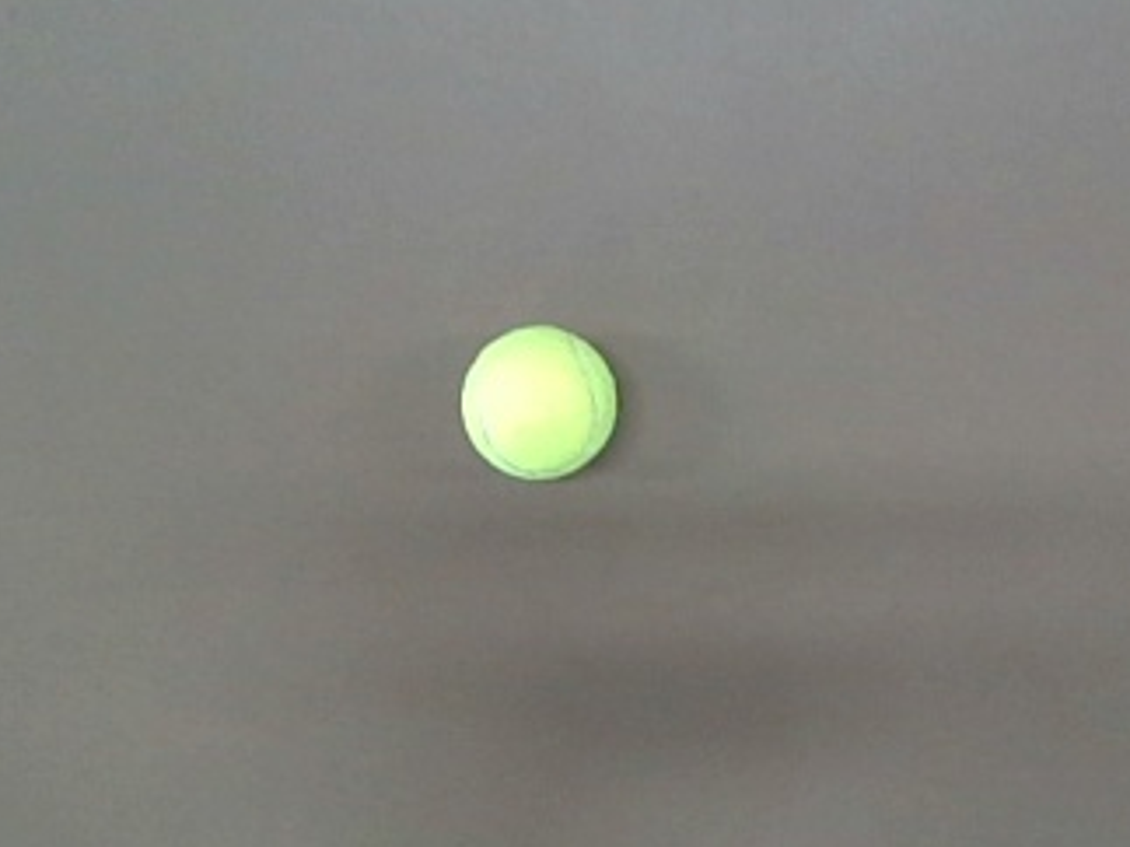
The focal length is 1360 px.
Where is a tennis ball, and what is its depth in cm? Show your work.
Position in the image: (544, 404)
Edge pixels: (460, 404), (620, 404)
Size in pixels = 620 − 460 = 160 px
True size ≈ 6.9 cm
Distance = focal length × true size / size in pixels = 1360 × 6.9 / 160 = 58.6 cm
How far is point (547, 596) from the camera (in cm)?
64.1
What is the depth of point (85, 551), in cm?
63.9
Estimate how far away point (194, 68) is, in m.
0.59
